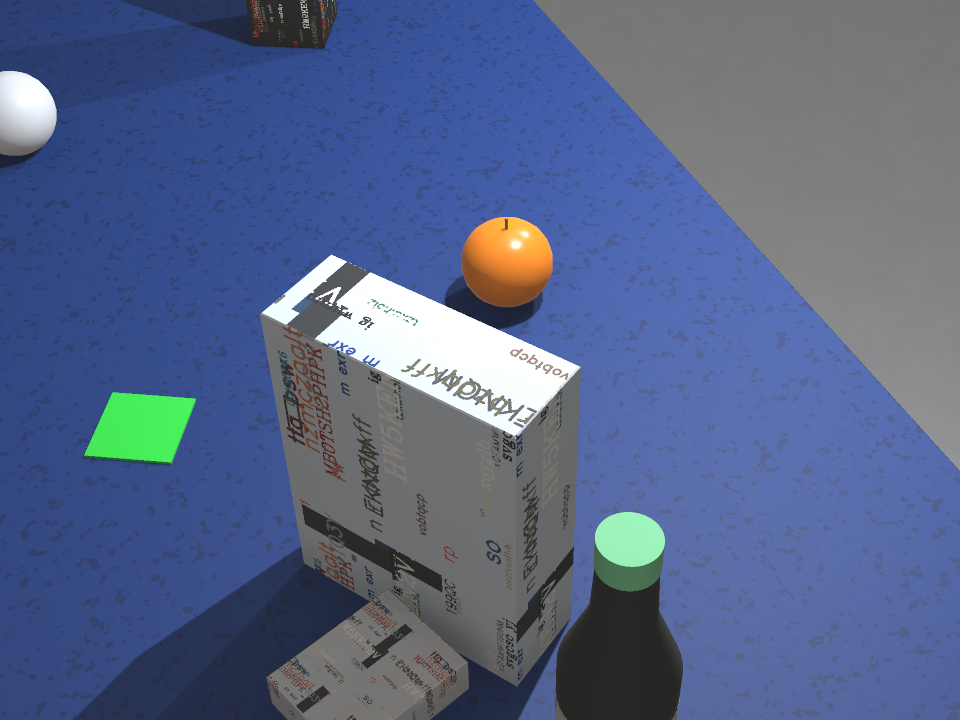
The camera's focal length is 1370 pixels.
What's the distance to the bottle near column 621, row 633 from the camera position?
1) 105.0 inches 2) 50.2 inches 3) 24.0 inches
3)
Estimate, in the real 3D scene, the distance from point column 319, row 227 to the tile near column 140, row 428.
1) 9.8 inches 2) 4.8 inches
1)
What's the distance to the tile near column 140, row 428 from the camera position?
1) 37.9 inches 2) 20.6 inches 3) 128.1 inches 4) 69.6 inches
1)
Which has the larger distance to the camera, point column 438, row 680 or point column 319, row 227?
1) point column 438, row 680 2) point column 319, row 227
2)
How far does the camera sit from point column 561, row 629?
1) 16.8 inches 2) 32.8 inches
2)
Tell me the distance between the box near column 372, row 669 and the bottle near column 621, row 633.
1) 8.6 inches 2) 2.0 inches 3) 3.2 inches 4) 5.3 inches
1)
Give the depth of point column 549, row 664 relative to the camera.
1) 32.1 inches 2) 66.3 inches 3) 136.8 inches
1)
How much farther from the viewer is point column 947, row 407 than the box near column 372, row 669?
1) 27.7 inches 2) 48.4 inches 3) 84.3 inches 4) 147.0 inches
2)
